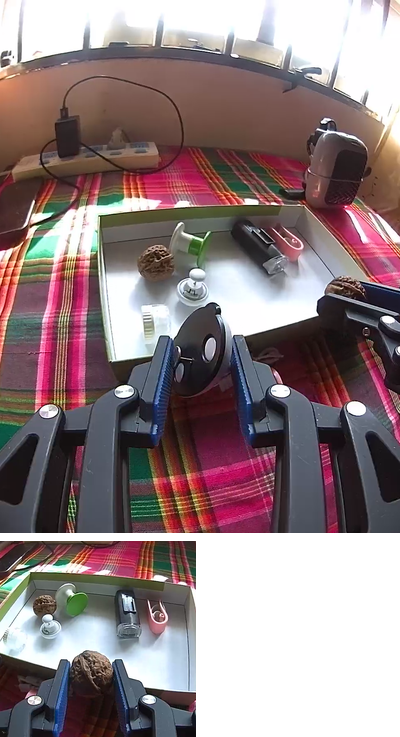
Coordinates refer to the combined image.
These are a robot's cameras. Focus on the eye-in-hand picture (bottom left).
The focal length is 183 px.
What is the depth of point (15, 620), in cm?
25.0
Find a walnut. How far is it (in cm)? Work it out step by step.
Pixel: (91, 677)
Edges: (91, 650), (91, 698)
Size in the image = 698 − 650 = 48 px
Actual size ≈ 2.9 cm
Depth = focal length × actual size ÷ size in the image = 183 × 2.9 ÷ 48 = 11.1 cm
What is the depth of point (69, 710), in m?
0.159
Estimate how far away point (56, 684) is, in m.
0.091
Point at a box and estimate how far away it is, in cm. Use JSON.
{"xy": [194, 684], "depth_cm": 14.5}
